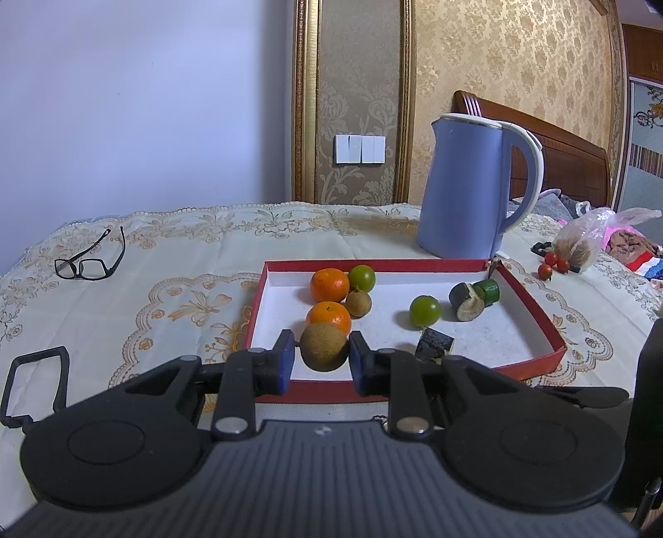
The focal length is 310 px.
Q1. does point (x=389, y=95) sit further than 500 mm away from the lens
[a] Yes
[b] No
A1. [a]

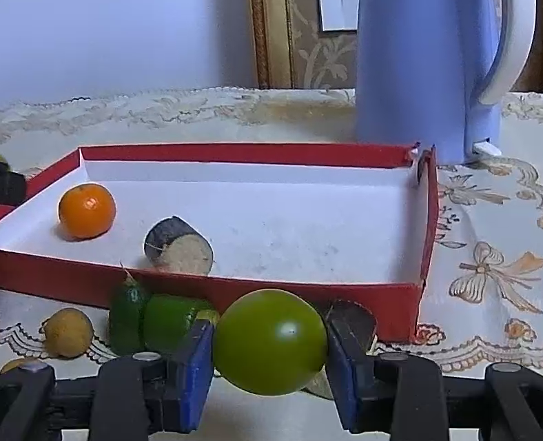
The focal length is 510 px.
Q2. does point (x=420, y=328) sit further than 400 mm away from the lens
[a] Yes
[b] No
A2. [b]

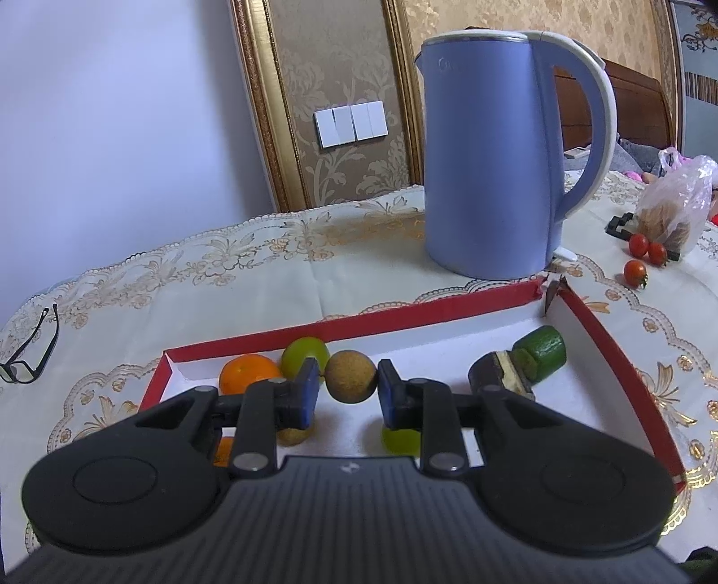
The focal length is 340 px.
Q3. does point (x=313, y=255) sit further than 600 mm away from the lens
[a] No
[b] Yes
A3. [a]

